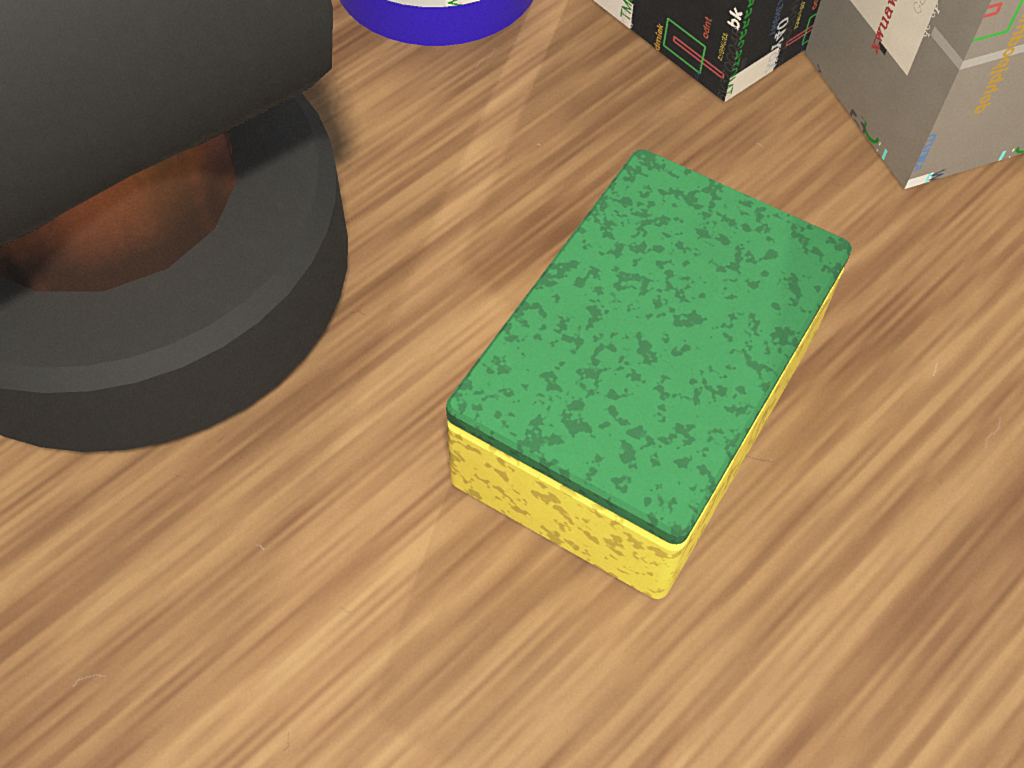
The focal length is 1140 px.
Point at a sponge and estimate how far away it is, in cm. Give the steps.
Position in the image: (642, 368)
Endpoints: (537, 532), (733, 189)
Span in the image = sqrt((733 - 537)^2 + (532 - 189)^2) = 395 px
True span ≈ 9.4 cm
Distance from the camera = focal length * true span / span in the image = 1140 * 9.4 / 395 = 27.1 cm
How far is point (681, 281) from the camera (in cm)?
26.0
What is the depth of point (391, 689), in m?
0.247
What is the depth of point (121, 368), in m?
0.249
